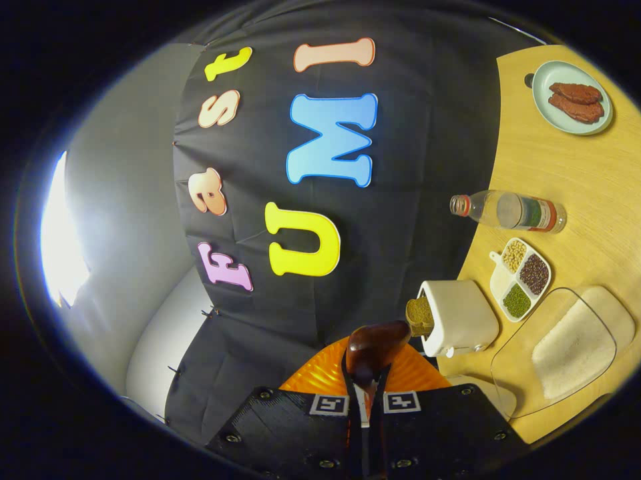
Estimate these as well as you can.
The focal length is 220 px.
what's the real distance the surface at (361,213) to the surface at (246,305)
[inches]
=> 32 inches
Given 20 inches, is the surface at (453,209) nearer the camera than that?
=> yes
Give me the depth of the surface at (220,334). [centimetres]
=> 118 centimetres
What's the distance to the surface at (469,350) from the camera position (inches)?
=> 13 inches
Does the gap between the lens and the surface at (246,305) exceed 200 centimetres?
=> no
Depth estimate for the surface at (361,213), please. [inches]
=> 28 inches
